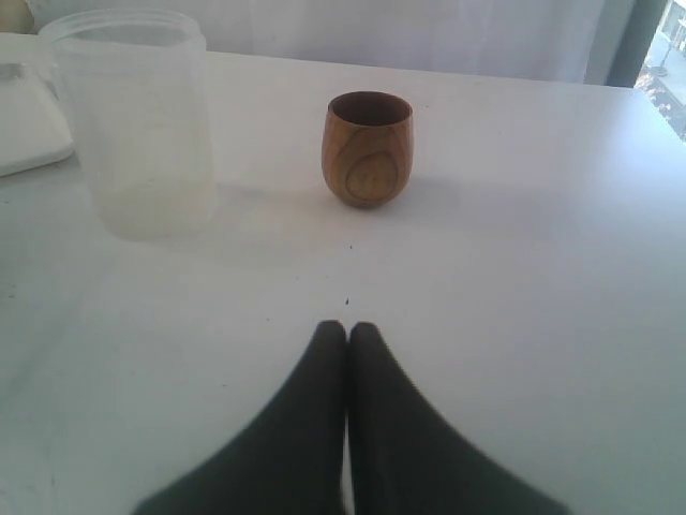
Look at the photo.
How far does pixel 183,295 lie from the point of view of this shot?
14.9 inches

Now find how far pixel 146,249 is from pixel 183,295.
2.6 inches

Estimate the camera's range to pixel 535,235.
17.8 inches

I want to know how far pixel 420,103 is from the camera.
26.9 inches

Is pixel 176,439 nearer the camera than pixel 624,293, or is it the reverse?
pixel 176,439

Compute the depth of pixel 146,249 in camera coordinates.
16.5 inches

